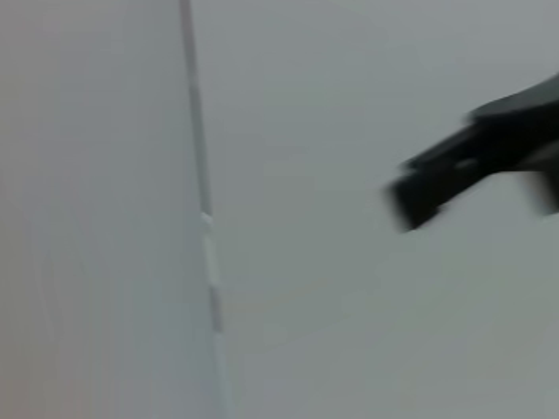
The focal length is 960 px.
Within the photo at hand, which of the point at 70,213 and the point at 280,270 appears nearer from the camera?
the point at 70,213

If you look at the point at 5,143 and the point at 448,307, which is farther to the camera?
the point at 448,307

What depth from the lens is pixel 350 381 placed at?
0.842 meters

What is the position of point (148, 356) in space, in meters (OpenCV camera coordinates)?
(-0.105, 0.118, 0.766)

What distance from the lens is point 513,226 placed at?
2.610ft

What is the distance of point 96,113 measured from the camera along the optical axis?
74.0 centimetres

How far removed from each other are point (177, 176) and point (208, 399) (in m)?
0.198

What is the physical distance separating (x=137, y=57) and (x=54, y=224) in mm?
190

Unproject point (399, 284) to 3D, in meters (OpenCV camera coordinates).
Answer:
(0.102, 0.065, 0.827)

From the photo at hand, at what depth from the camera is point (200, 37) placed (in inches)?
35.05

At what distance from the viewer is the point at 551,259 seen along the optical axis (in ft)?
2.579

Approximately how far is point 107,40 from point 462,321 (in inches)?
14.54

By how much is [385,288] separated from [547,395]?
0.516 ft

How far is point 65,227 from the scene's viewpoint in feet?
2.254

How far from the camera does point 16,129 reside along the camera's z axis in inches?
25.67

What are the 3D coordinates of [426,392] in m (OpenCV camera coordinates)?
(0.125, 0.156, 0.819)

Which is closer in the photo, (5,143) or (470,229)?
(5,143)

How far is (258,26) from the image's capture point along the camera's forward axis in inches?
34.31

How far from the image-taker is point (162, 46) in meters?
0.843

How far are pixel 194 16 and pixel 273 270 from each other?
0.244 meters

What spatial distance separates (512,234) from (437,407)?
0.521ft
